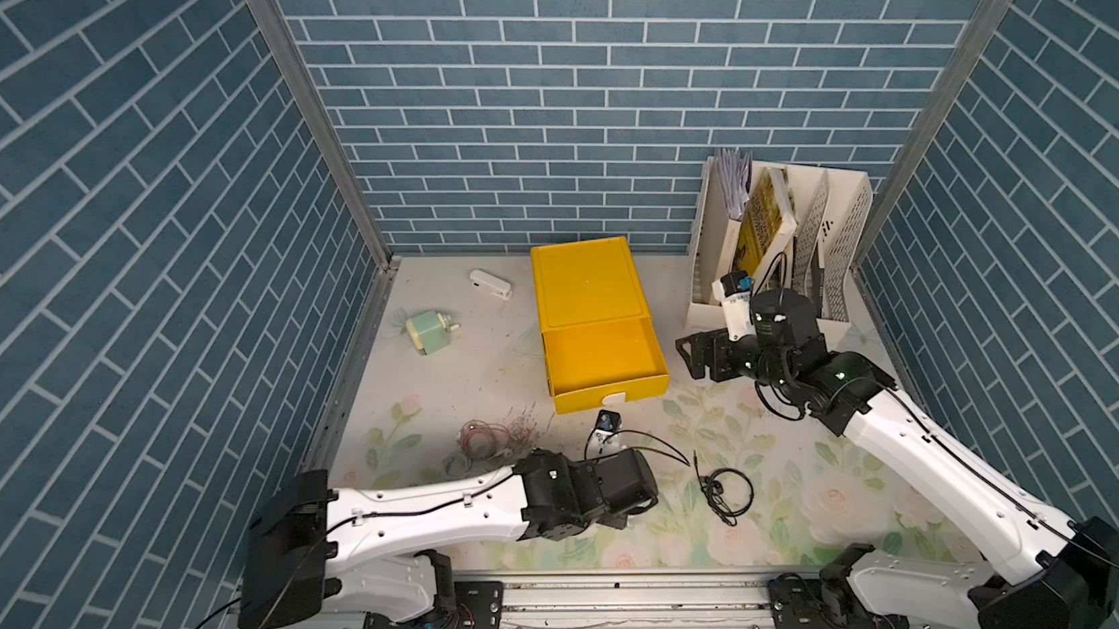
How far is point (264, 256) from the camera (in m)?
0.831
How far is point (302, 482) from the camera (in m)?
0.437
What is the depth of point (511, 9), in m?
0.833
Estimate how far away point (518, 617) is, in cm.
75.1
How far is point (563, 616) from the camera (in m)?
0.750
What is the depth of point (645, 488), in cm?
56.5
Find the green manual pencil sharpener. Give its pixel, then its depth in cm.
(430, 330), 99.7 cm
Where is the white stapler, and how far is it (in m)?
(480, 279), 1.151 m
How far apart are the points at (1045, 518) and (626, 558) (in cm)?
55.9
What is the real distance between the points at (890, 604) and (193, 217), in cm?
103.4
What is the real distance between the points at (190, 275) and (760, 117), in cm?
99.2
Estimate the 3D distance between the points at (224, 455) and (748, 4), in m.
1.091
